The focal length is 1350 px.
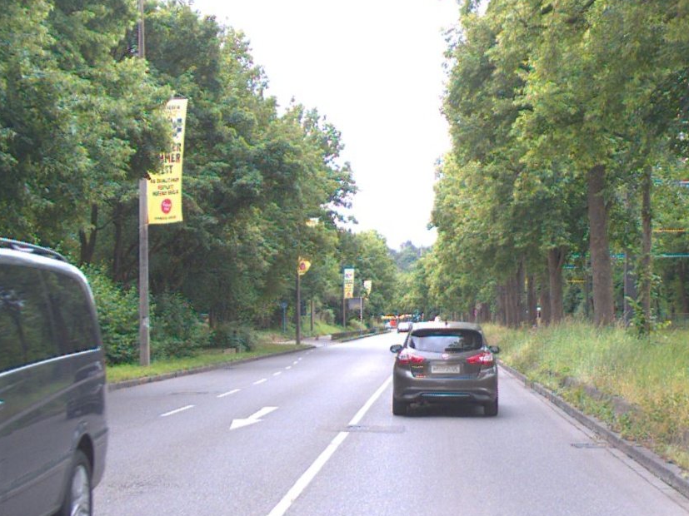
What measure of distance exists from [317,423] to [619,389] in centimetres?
488

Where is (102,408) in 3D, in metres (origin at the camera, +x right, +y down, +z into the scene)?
(-1.68, 1.00, 9.55)

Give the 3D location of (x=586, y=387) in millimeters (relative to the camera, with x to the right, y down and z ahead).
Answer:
(4564, 2329, 25091)

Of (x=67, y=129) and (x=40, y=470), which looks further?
(x=67, y=129)

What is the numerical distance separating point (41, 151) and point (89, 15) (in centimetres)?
425

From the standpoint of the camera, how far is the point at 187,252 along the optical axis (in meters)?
59.5

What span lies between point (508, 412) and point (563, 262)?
1282 inches

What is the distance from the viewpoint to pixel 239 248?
2285 inches

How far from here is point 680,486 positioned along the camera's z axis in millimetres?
12454

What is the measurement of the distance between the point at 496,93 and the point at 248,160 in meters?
11.6

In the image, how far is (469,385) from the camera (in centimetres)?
2117

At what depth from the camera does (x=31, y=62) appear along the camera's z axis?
78.5 feet

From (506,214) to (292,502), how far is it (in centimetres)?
4232

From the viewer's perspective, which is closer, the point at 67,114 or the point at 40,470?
the point at 40,470

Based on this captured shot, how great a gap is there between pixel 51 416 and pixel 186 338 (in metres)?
45.0

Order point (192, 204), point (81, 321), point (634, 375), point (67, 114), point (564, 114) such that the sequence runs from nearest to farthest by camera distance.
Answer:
point (81, 321)
point (634, 375)
point (67, 114)
point (564, 114)
point (192, 204)

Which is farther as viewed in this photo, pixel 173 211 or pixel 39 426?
pixel 173 211

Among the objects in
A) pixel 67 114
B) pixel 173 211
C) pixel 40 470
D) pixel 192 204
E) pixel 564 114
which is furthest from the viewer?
pixel 192 204

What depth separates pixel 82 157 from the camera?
80.9 ft

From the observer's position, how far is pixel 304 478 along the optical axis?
13.1 metres

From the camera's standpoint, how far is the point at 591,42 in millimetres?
28399

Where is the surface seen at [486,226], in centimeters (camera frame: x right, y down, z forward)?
(627, -132, 5900)

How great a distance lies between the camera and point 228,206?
163ft
